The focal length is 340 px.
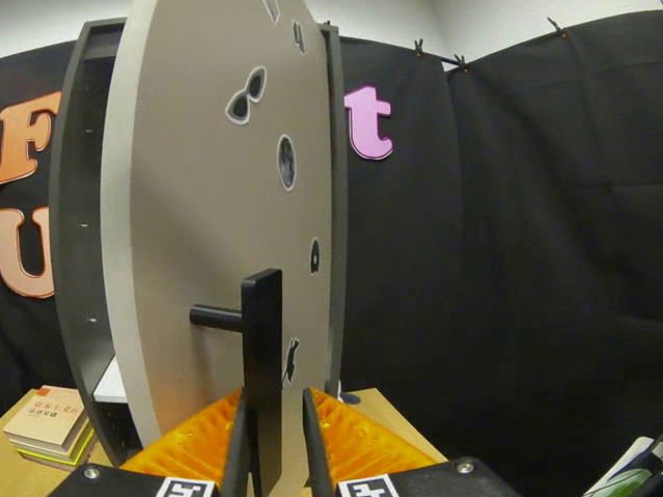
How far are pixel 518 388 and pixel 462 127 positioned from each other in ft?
3.49

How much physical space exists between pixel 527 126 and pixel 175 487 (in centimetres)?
119.7

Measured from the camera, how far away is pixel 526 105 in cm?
88.0

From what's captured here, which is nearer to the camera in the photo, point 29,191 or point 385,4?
point 29,191

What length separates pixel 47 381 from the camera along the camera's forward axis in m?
0.65

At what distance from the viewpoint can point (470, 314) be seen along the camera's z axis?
111.7cm

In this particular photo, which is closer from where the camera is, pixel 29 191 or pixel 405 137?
pixel 29 191

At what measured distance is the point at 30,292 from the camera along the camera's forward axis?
25.20 inches

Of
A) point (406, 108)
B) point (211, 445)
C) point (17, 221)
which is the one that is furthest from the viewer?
point (406, 108)

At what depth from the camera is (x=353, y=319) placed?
3.276 feet

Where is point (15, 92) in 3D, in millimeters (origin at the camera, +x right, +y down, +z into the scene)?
(-946, -578, 591)

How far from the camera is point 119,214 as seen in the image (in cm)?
9.6

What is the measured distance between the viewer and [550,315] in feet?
2.93

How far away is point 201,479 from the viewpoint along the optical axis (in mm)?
73

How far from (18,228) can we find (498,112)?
153.0cm

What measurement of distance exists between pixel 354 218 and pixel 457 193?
1.266ft

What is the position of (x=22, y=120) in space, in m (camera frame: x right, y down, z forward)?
(-0.870, -0.442, 0.608)
